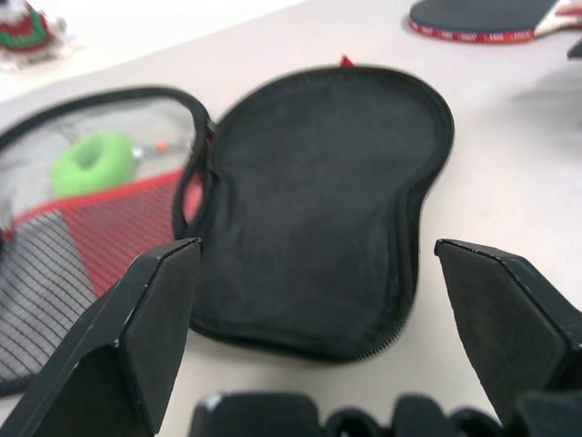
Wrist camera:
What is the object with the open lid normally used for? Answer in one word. Storage
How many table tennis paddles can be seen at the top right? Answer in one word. One
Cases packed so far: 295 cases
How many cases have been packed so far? So far, 295 cases have been packed.
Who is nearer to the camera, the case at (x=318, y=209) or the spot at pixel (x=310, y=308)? the spot at pixel (x=310, y=308)
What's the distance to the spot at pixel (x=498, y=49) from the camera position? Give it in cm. around 33.9 centimetres
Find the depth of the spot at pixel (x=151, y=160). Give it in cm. around 27.7 centimetres
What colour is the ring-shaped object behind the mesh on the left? Bright green
